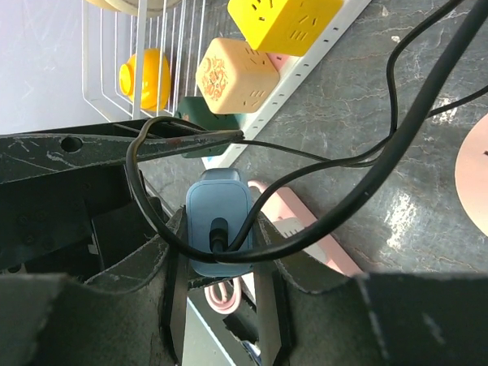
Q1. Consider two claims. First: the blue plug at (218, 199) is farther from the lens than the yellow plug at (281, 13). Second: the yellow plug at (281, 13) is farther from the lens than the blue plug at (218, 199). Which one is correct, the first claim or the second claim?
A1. the second claim

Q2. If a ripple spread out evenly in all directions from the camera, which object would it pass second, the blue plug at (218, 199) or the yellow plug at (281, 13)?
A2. the yellow plug

